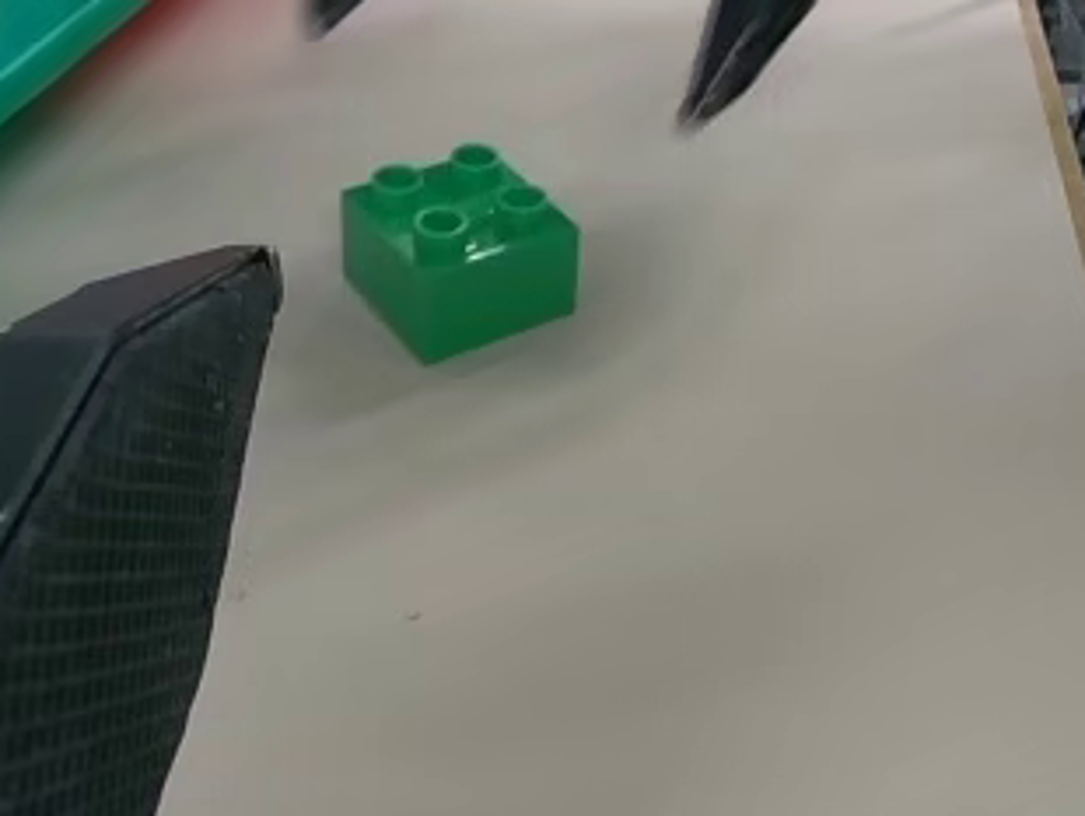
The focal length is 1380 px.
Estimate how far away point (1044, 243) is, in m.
0.294
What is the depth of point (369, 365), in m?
0.243
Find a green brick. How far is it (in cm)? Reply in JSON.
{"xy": [456, 246], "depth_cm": 23.3}
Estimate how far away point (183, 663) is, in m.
0.083
